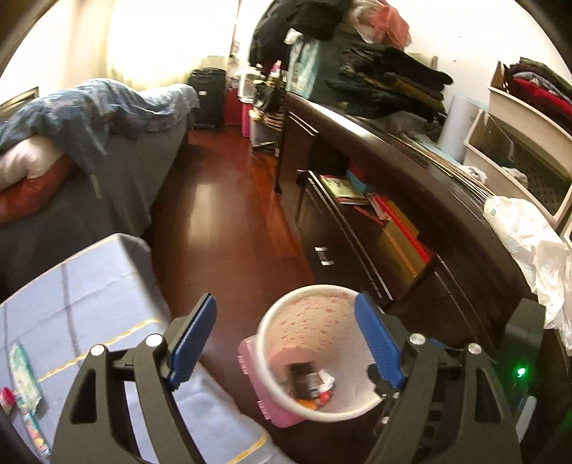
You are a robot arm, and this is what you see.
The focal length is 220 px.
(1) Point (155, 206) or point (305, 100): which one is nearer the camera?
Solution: Point (305, 100).
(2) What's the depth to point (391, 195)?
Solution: 416mm.
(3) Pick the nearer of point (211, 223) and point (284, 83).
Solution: Point (211, 223).
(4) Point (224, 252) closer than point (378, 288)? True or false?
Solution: False.
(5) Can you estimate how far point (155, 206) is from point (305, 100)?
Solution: 963mm.
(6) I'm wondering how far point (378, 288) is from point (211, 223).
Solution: 871mm.
